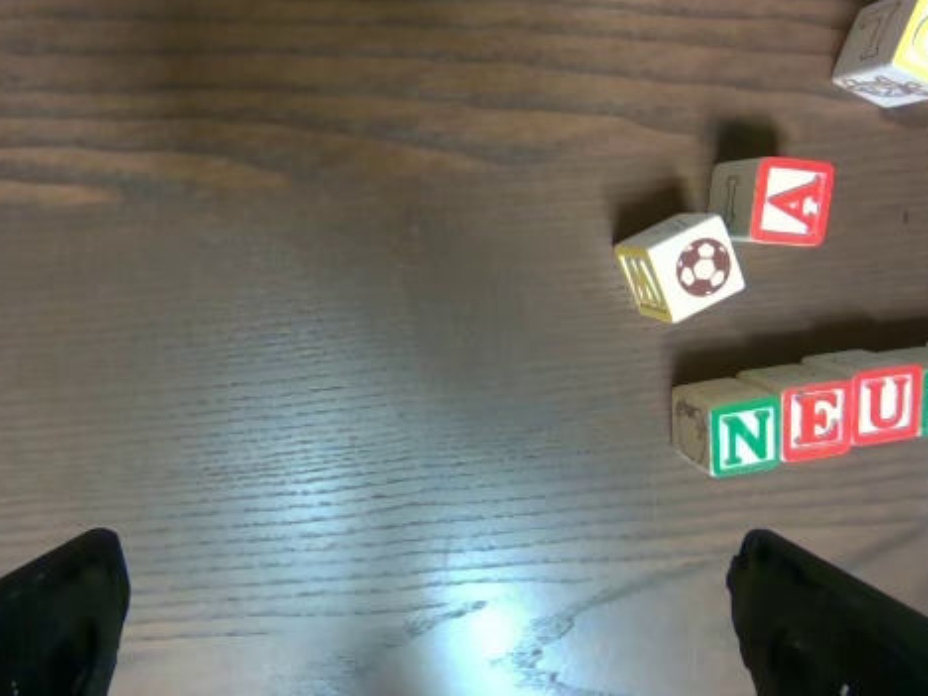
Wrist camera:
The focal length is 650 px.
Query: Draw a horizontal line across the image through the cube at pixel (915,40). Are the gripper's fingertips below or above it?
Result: below
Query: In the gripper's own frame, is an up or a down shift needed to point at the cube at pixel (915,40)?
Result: up
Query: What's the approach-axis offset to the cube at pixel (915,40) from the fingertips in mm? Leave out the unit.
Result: 181
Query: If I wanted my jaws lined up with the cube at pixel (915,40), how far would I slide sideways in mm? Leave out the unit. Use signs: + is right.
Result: +176
